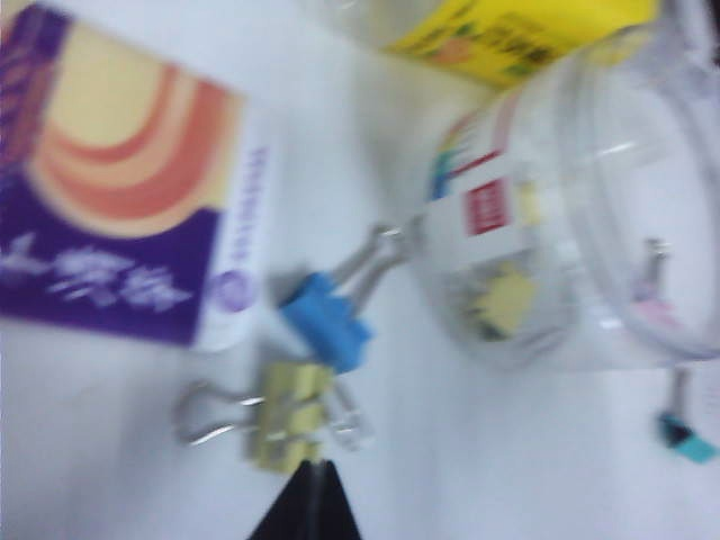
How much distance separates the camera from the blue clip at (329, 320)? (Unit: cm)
13.6 centimeters
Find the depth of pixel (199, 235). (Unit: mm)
125 millimeters
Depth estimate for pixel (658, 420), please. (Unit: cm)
23.9 centimeters
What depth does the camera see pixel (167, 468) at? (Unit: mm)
115 millimeters
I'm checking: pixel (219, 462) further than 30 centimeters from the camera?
No
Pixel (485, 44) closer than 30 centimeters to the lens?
Yes
